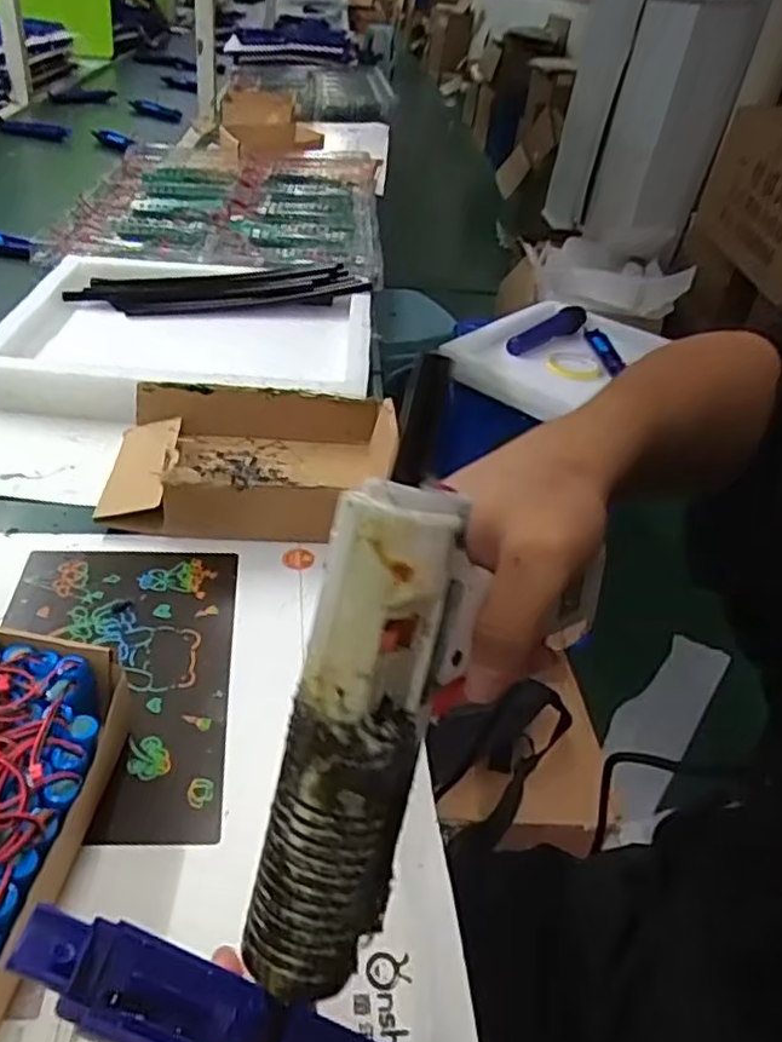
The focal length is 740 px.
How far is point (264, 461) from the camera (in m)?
0.553
